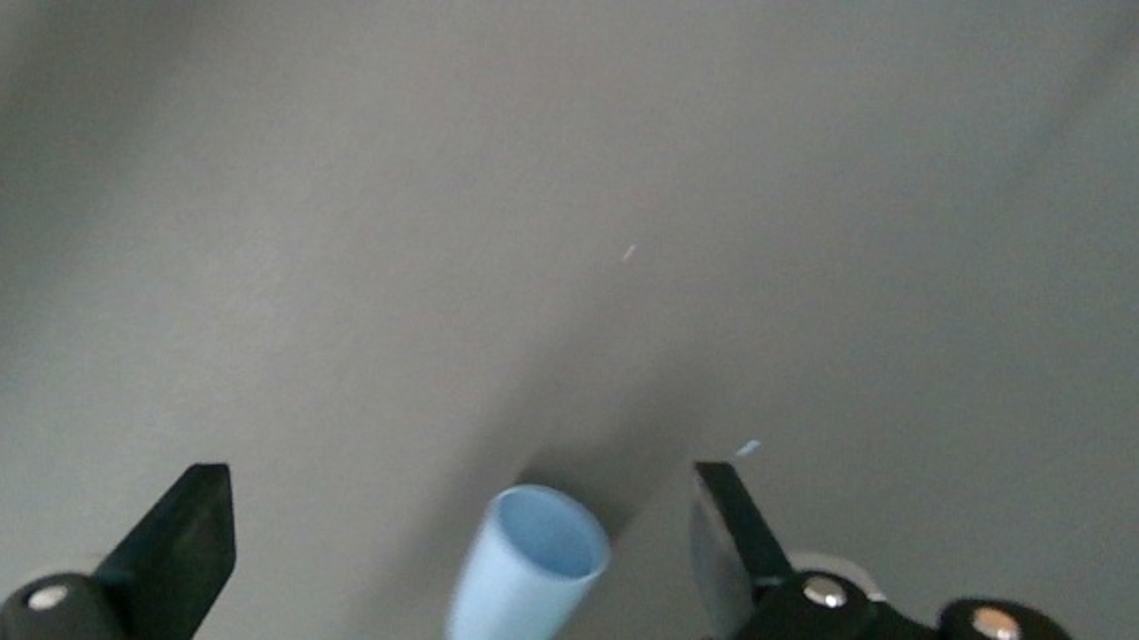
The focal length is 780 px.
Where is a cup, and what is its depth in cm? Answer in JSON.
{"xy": [540, 550], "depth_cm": 51.8}
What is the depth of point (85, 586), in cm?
11.0
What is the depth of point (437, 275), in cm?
50.5
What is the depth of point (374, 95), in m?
0.485
